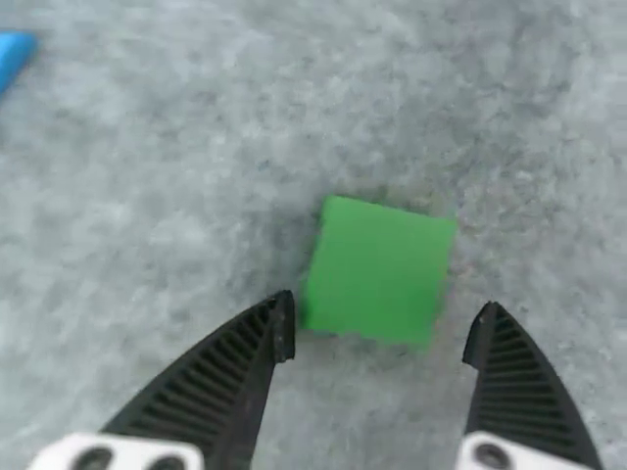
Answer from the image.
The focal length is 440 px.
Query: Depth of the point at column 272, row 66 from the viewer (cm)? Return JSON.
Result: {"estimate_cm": 11.8}
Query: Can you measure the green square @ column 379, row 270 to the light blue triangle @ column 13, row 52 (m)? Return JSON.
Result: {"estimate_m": 0.105}
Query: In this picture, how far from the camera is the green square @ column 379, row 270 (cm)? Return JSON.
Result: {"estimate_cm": 12.0}
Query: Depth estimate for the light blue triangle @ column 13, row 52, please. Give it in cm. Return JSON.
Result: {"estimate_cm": 10.4}
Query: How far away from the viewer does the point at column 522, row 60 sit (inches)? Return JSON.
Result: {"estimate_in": 5.0}
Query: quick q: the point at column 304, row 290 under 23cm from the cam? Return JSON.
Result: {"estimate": true}
